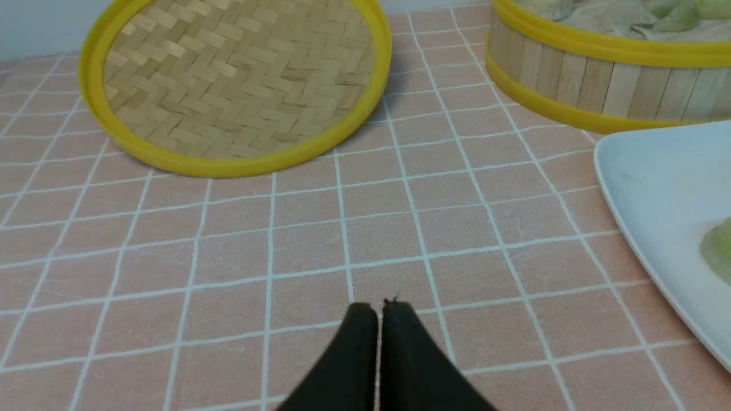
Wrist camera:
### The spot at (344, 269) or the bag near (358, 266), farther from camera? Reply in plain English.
This photo doesn't show any bag.

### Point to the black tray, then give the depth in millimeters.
I don't see a black tray.

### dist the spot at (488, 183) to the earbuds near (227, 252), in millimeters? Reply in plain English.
I'd need a view that shows the earbuds, and this one doesn't.

### What is the depth value of the spot at (119, 91), in millimeters? Reply in plain English.
422 mm, roughly.

